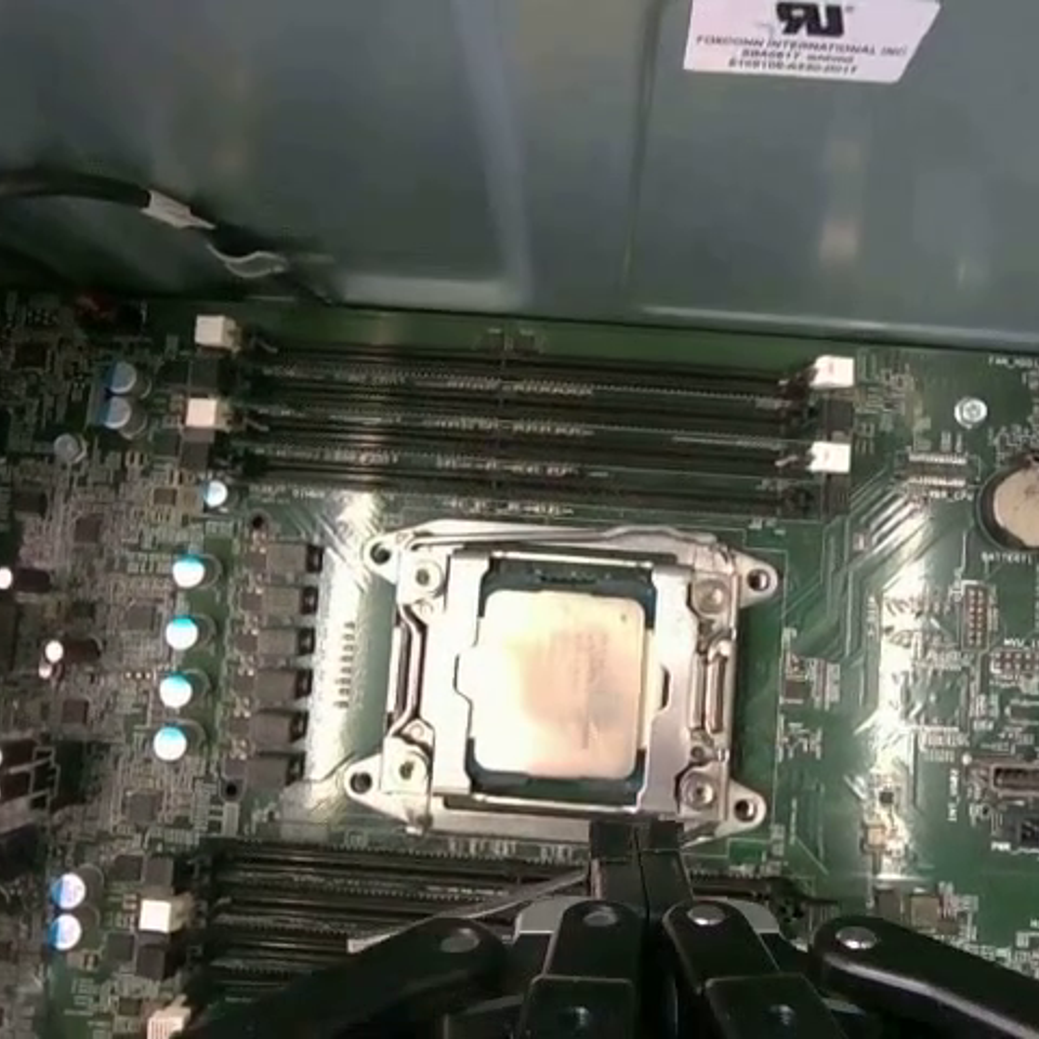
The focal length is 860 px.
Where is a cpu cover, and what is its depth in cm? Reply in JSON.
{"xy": [717, 689], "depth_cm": 20.5}
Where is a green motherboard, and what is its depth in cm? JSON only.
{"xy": [936, 652], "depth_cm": 21.3}
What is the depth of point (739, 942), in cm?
10.6
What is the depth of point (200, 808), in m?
0.209
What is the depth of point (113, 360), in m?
0.219
